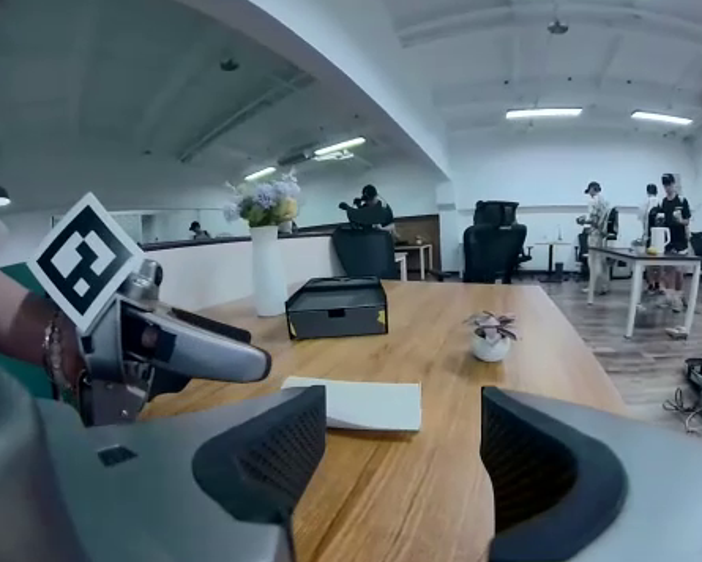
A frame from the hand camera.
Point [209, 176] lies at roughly 5.655 m from the camera.
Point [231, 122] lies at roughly 3.839 m from the camera.
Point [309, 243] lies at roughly 1.170 m from the camera.
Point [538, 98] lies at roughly 2.642 m from the camera.
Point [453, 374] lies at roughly 0.312 m from the camera.
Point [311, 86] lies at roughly 2.975 m from the camera.
